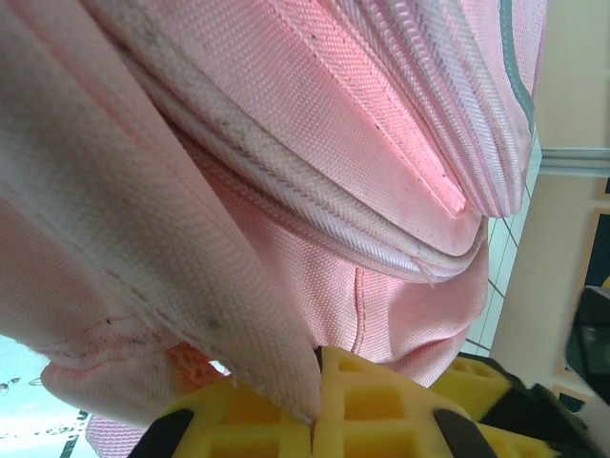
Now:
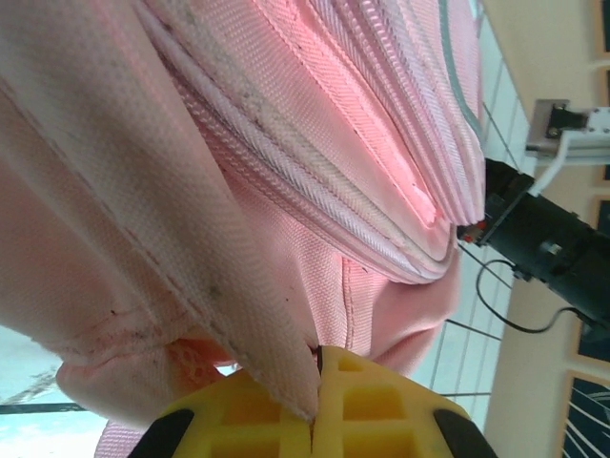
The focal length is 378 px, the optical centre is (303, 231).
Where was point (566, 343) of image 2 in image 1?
[556, 357]
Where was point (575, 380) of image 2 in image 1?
[560, 395]
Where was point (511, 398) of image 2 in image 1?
hidden
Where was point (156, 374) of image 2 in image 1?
moved
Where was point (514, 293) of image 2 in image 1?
[506, 303]
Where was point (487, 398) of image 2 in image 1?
hidden
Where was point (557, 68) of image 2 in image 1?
[574, 70]
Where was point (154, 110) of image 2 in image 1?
moved
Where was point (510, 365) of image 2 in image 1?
hidden
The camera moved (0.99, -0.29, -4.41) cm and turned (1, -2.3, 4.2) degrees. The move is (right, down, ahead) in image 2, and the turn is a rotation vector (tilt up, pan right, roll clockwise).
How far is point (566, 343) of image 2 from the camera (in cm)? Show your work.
In image 1: (556, 357)
Lens distortion: small
Corrected for the turn = (556, 357) rotated by (-1, 2.3, -4.2) degrees = (589, 348)
Parallax in x = 589 - 566 = 23 px
Pixels from centre = 589 - 303 = 286 px
Depth = (focal length * move right - pixels from centre * move ahead) / parallax = (378 * 0.99 - 286 * (-4.41)) / 23 = (374.22 - (-1261.26)) / 23 = 1635.48 / 23 = 71.1 cm
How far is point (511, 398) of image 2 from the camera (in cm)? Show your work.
In image 1: hidden, so can't triangulate
Estimated depth ≈ 71.9 cm
